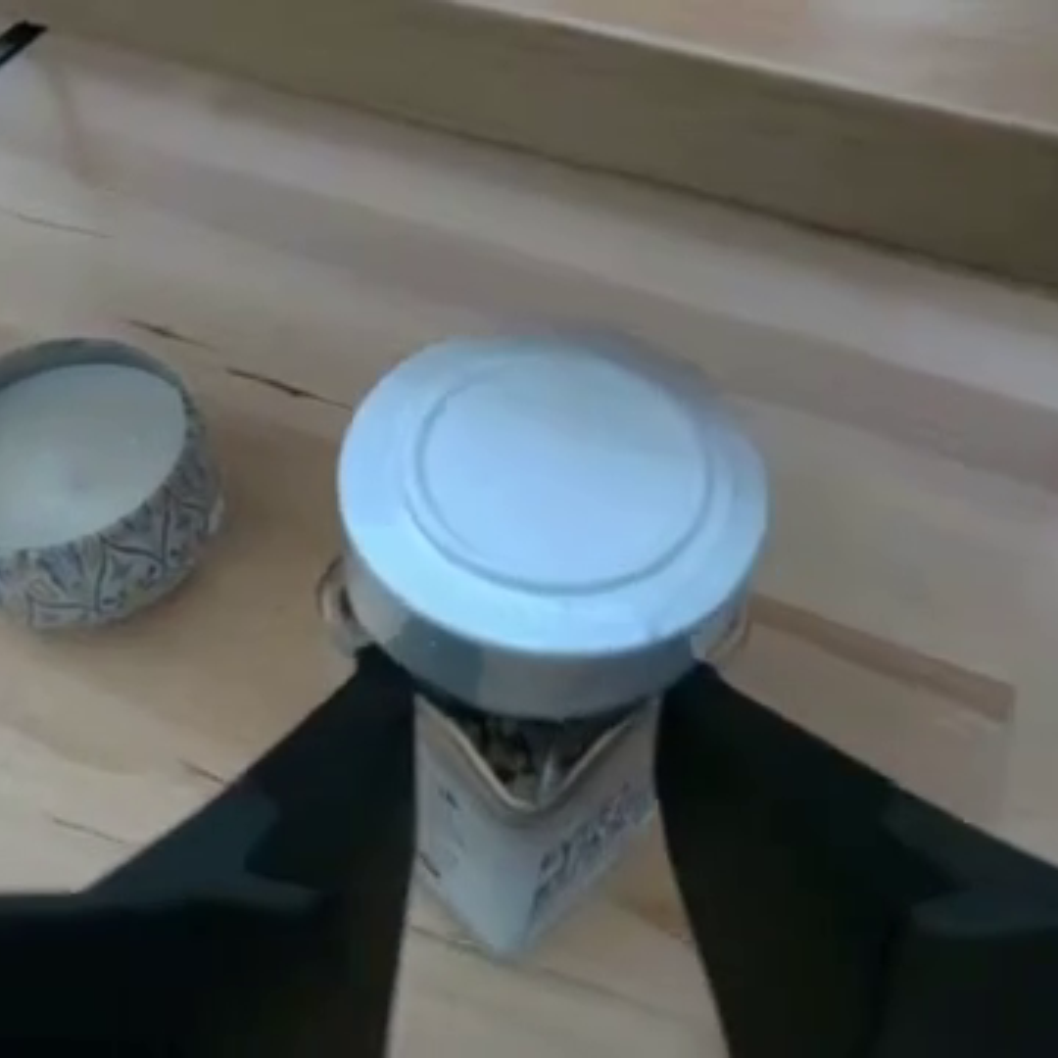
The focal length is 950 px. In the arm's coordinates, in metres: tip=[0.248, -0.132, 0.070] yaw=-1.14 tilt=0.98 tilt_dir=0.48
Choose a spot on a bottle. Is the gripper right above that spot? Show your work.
Bottle: at (542, 592)
Spot straight below the gripper: (543, 696)
Gap right in the image ≈ -0.001 m
Gap up in the image ≈ -0.002 m
Image right, in the arm's axes = (cos(yaw), sin(yaw)) = (cos(-1.14), sin(-1.14)) = (0.418, -0.909)
Image up, in the arm's axes = (-sin(yaw), cos(yaw)) = (0.909, 0.418)
Move = gap right · image right + gap up · image up = -0.001 · (0.418, -0.909) + (-0.002) · (0.909, 0.418) = (-0.002, 0.000) m
Target = tip + move = (0.248, -0.132) + (-0.002, 0.000) = (0.246, -0.132) m
Length of the move = √((-0.002)² + 0.000²) = 0.002 m
Lined up (within 0.02 m)? 0.002 < 0.02, so yes
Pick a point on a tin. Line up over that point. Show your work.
Tin: at (60, 477)
Spot straight below the gripper: (543, 696)
Gap right in the image ≈ -0.094 m
Gap up in the image ≈ 0.073 m
Image right, in the arm's axes = (cos(yaw), sin(yaw)) = (cos(-1.14), sin(-1.14)) = (0.418, -0.909)
Image up, in the arm's axes = (-sin(yaw), cos(yaw)) = (0.909, 0.418)
Move = gap right · image right + gap up · image up = -0.094 · (0.418, -0.909) + 0.073 · (0.909, 0.418) = (0.027, 0.116) m
Target = tip + move = (0.248, -0.132) + (0.027, 0.116) = (0.275, -0.016) m
Length of the move = √(0.027² + 0.116²) = 0.119 m
Lined up to begin with (within 0.02 m)? 0.119 ≥ 0.02, so no
